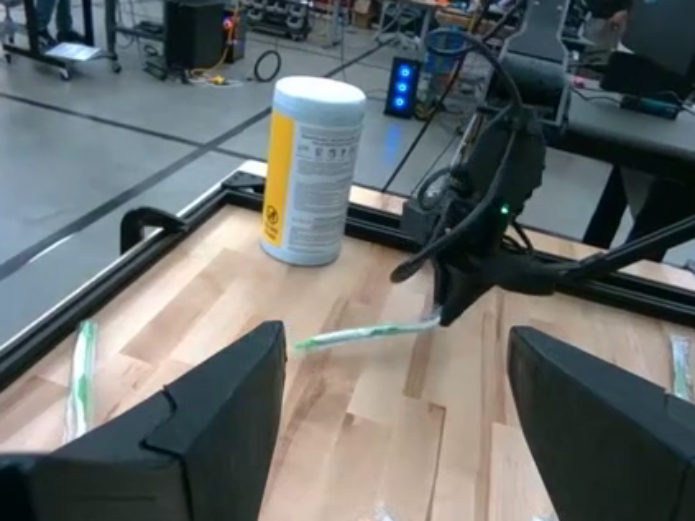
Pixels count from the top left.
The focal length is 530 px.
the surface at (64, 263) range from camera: 2049 mm
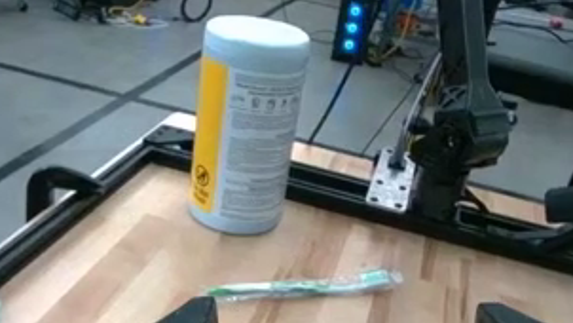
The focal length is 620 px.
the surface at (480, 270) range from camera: 682 mm
